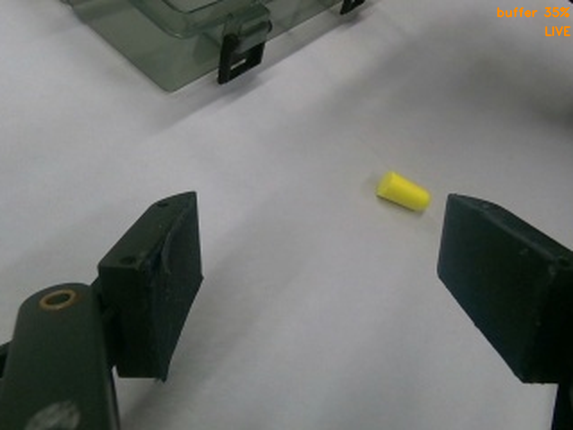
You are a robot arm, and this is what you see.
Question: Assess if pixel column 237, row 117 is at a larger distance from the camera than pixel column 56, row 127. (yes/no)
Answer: Yes.

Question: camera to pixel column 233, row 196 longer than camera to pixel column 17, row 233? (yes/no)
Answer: Yes.

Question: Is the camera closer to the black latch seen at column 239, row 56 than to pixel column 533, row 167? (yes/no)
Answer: Yes.

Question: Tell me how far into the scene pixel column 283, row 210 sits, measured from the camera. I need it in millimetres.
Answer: 163 mm.

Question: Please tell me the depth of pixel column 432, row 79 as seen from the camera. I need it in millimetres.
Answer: 257 mm.

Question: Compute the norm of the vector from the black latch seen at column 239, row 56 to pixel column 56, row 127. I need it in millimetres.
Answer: 82 mm.

